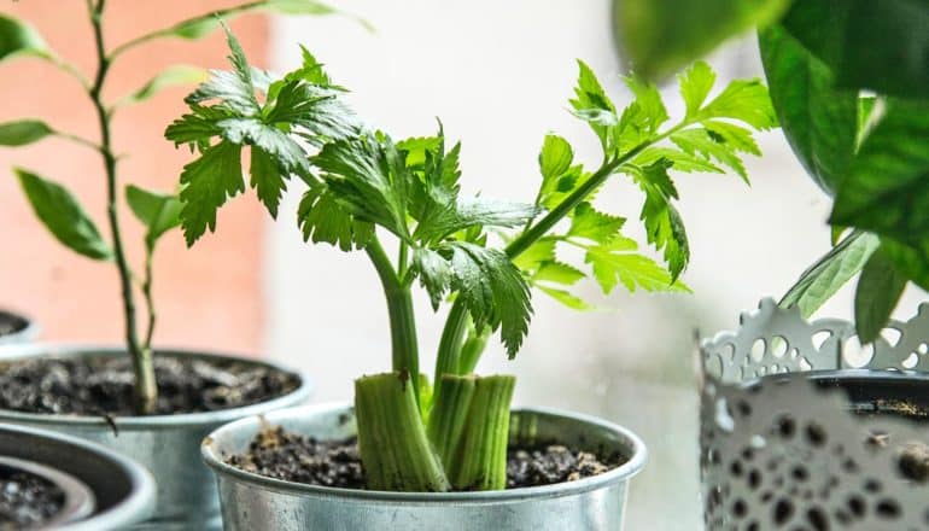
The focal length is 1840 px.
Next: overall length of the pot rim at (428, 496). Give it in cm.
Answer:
12.9
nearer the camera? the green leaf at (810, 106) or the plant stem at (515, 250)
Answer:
green leaf
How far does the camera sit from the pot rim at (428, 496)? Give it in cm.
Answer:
52.6
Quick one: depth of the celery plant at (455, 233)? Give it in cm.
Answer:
57.4
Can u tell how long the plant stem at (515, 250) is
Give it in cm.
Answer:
10.6
